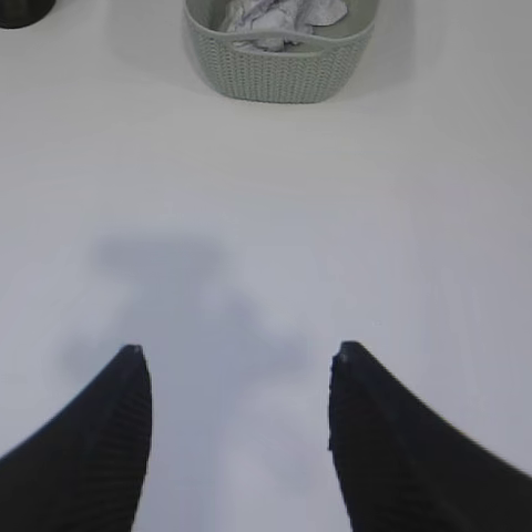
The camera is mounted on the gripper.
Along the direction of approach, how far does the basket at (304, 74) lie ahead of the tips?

Approx. 34.9cm.

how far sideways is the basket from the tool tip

Right: 6.0cm.

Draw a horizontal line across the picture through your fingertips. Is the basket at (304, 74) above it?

Yes.

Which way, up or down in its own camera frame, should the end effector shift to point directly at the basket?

Up.

